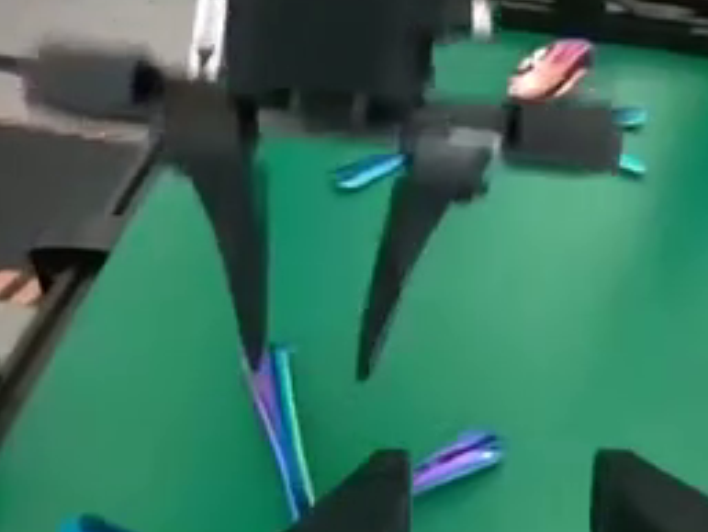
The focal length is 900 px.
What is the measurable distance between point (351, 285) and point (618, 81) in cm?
25.4

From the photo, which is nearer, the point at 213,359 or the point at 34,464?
the point at 34,464

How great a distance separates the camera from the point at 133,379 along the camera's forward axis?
0.39 meters

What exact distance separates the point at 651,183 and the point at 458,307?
153 millimetres

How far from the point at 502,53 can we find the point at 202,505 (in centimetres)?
37.3

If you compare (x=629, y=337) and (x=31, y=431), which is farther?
(x=629, y=337)

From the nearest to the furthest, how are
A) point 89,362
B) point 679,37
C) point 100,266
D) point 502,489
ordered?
1. point 502,489
2. point 89,362
3. point 100,266
4. point 679,37

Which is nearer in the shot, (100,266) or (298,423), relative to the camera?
(298,423)

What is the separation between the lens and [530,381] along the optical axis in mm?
392

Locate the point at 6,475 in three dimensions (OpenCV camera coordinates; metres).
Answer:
(-0.136, 0.083, 0.355)

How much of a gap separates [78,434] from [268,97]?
18.0 centimetres

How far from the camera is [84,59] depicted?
0.27m

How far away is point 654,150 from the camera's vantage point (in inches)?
20.41

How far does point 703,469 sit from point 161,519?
8.66 inches

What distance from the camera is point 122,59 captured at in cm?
27.1

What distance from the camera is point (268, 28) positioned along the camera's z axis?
9.94 inches

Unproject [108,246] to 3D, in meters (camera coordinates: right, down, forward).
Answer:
(-0.119, -0.009, 0.447)

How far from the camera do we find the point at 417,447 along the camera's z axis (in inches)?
14.42

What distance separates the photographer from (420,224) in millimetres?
278

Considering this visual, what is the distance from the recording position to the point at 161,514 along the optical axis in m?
0.34

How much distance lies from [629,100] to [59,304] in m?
0.36

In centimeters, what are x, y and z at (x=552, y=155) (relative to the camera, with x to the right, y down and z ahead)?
(5.9, -3.3, 26.5)

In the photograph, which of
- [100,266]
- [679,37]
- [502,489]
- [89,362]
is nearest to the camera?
[502,489]
